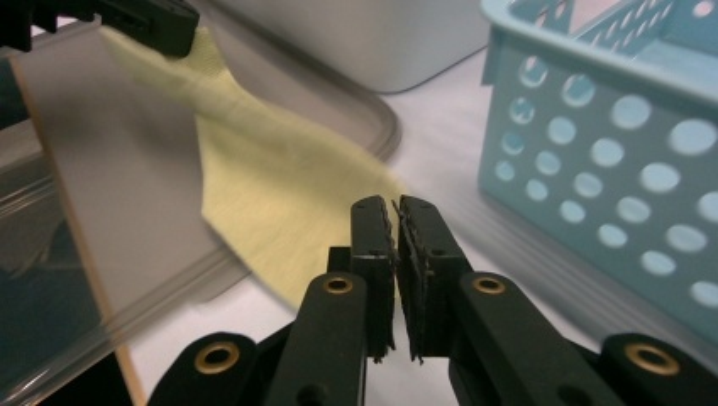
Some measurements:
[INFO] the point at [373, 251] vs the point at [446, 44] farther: point at [446, 44]
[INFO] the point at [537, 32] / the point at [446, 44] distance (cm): 12.1
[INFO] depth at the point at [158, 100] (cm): 24.5
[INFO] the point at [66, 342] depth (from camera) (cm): 14.2
